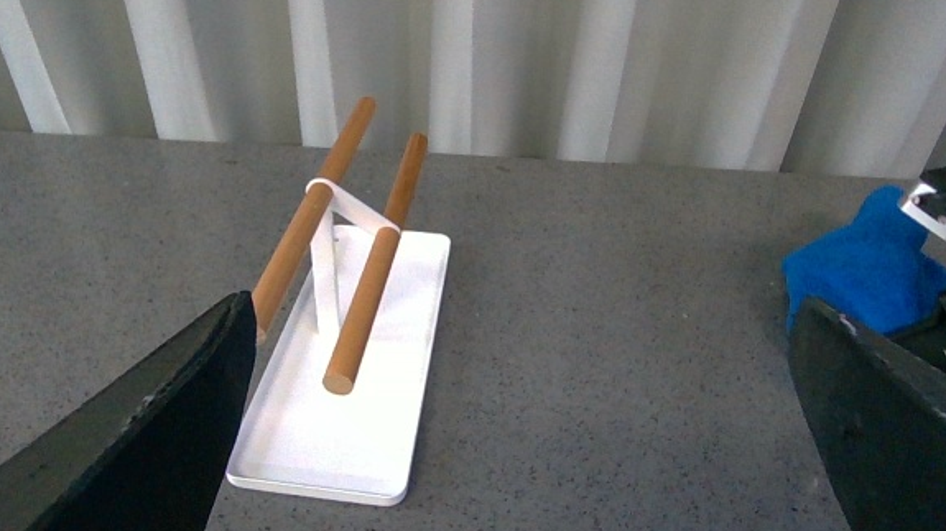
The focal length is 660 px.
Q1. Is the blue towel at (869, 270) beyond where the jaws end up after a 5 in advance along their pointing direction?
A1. Yes

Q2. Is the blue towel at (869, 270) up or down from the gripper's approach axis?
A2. Down

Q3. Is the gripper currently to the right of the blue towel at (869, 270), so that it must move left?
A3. No

